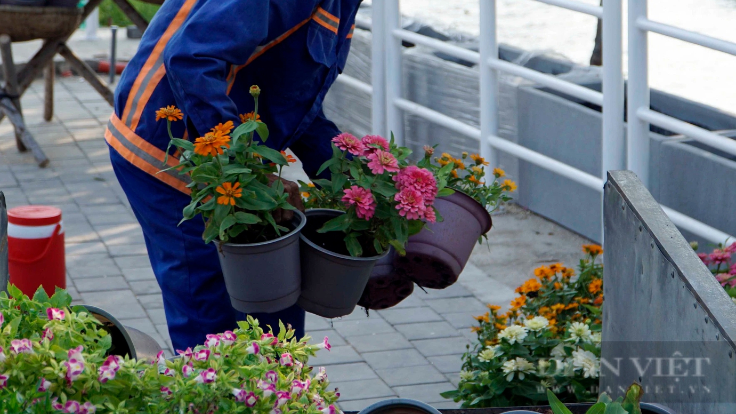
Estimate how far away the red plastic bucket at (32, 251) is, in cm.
394.5
